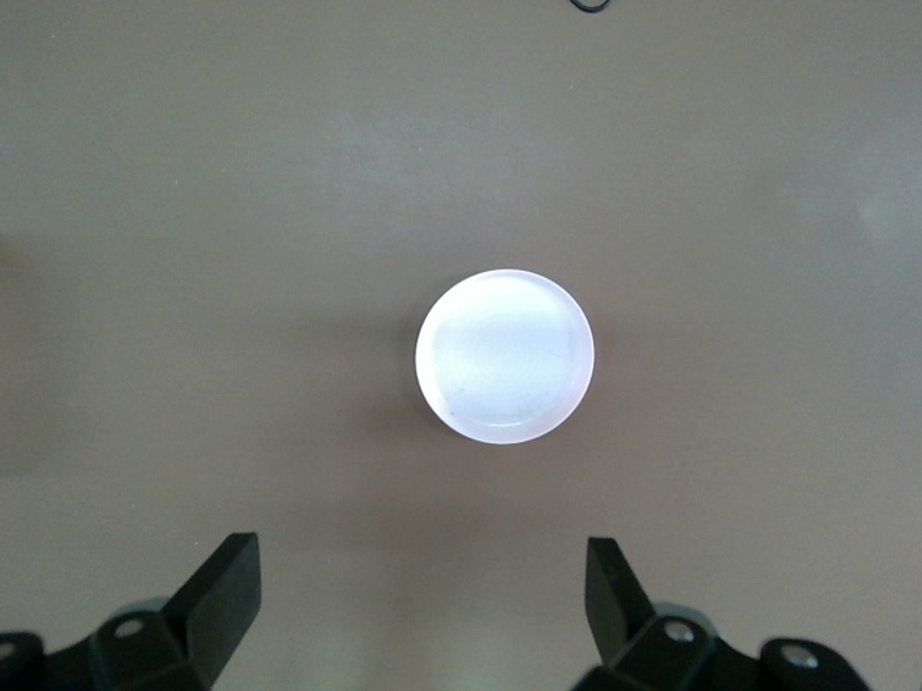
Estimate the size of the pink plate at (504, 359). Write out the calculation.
Real span ≈ 18.7 cm
Edge pixels: (415, 357), (594, 357)
Span in the image = 594 − 415 = 179 px
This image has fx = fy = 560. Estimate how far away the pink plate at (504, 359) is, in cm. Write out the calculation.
Depth = focal length × real span / span in the image = 560 × 18.7 / 179 = 58.5 cm
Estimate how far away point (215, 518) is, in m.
0.614
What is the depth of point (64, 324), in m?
0.565
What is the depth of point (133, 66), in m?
0.523
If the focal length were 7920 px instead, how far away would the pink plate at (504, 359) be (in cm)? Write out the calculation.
Depth = focal length × real span / span in the image = 7920 × 18.7 / 179 = 827.4 cm
